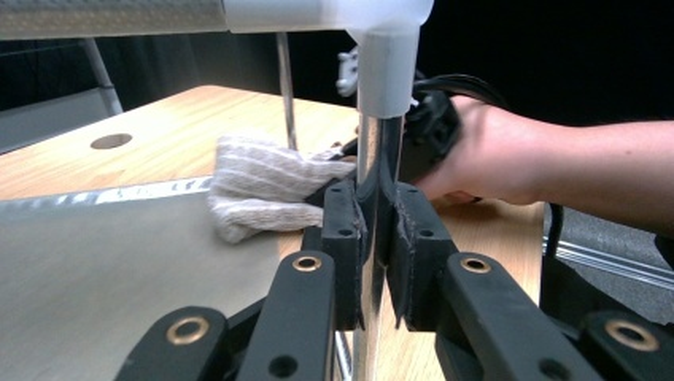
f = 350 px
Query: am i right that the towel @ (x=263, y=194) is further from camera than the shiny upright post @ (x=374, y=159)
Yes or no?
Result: Yes.
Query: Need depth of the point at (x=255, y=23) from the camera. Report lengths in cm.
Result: It's about 6.7 cm away.
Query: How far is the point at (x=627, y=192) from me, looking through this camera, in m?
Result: 0.251 m, roughly.
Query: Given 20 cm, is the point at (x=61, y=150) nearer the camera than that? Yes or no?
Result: No.
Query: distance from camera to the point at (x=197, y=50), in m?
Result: The camera is 1.335 m from the point at (x=197, y=50).
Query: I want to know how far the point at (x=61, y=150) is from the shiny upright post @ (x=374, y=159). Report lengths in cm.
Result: ~51.2 cm
